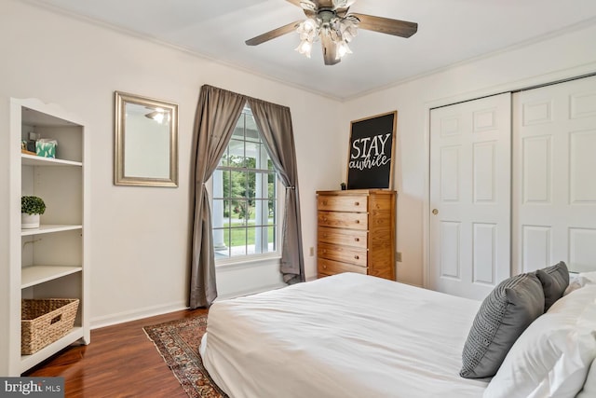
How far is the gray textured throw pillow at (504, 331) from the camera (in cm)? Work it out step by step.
Endpoints: (537, 277), (459, 374)
Real span: about 42.4 cm
Span in pixels = sqrt((537 - 459)^2 + (374 - 277)^2) = 124 px
Focal length: about 300 px
Depth = focal length * real span / span in pixels = 300 * 42.4 / 124 = 102.6 cm
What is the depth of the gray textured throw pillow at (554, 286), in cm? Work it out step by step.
Endpoints: (537, 270), (546, 311)
Real span: about 18.3 cm
Span in pixels = sqrt((546 - 537)^2 + (311 - 270)^2) = 42 px
Depth = focal length * real span / span in pixels = 300 * 18.3 / 42 = 130.7 cm
